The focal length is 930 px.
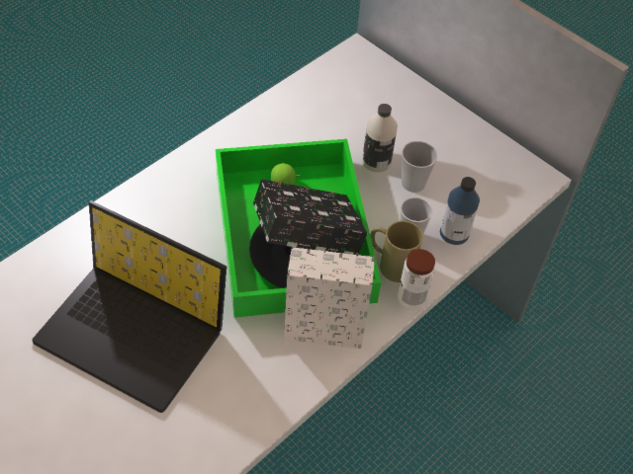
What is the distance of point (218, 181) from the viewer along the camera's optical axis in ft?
6.85

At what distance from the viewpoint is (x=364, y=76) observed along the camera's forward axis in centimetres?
236.0

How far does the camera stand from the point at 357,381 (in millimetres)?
2548

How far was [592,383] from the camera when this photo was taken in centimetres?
258.3

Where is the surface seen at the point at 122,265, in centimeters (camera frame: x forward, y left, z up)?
(189.0, 39.4, -5.7)

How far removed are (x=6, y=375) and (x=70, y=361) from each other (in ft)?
0.41

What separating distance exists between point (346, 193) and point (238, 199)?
0.803ft

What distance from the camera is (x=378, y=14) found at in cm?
237.8

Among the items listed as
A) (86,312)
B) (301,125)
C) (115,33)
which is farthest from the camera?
(115,33)

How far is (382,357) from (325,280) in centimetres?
94.7

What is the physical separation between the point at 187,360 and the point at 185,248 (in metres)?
0.23

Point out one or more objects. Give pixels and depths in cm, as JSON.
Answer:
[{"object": "bottle", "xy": [380, 139], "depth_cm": 207.9}, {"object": "box", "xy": [309, 218], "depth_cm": 186.9}]

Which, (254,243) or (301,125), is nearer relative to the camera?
(254,243)

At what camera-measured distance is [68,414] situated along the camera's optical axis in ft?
5.76

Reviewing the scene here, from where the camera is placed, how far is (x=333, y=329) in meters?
1.83

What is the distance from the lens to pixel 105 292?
1911 mm

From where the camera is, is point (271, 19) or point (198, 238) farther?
point (271, 19)

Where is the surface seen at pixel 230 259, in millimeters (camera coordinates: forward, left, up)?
(1902, 174, -45)
